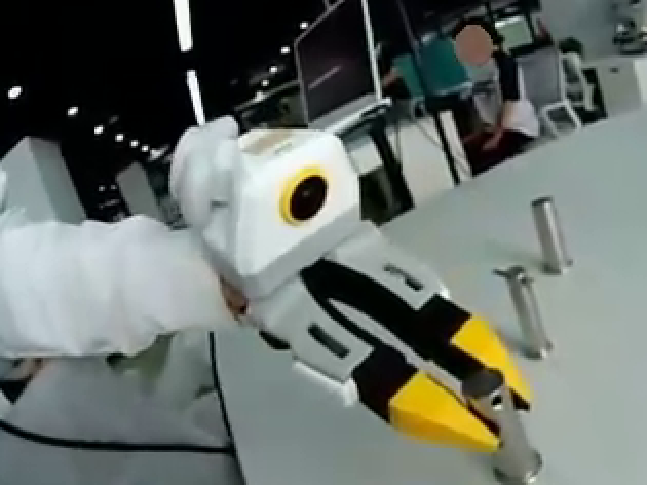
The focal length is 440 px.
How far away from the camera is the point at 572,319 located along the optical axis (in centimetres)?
26.4

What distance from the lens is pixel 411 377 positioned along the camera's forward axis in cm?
17.4

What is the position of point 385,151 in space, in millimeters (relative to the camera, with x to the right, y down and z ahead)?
(131, -210, 991)

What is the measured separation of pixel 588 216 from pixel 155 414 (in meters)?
0.456

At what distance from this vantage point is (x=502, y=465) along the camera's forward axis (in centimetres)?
17.1

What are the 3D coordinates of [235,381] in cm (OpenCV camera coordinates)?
(-9.9, 13.8, 44.3)

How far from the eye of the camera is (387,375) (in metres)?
0.177

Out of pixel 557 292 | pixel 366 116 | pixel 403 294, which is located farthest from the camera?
pixel 366 116

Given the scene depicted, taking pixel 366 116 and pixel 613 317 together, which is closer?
pixel 613 317

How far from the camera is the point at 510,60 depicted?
2.173 meters

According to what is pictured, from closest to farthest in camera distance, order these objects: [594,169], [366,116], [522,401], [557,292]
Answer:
[522,401]
[557,292]
[594,169]
[366,116]

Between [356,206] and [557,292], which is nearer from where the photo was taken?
[356,206]

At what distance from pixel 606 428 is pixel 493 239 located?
0.301 meters

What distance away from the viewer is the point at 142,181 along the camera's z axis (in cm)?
479.5

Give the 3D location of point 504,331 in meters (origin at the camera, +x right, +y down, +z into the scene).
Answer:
(0.130, 0.064, 0.292)

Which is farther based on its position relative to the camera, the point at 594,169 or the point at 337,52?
the point at 337,52

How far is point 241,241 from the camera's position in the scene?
7.57 inches

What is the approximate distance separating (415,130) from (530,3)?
4120mm

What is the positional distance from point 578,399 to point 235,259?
194mm

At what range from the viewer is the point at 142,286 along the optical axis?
0.278 m

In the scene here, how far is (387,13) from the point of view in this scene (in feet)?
6.278

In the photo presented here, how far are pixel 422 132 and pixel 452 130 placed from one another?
179 millimetres

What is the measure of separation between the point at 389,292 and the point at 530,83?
2800mm
